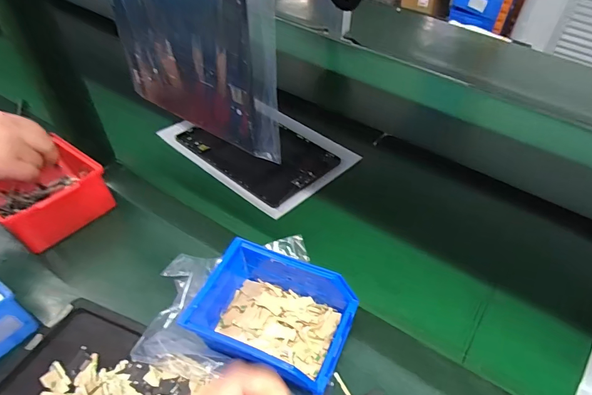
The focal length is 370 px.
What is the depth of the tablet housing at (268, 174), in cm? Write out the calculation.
Opposite edges: (176, 137), (340, 161)
Actual span: about 27.4 cm
Span in the image = sqrt((340 - 176)^2 + (161 - 137)^2) = 166 px
Depth = focal length * actual span / span in the image = 370 * 27.4 / 166 = 61.1 cm
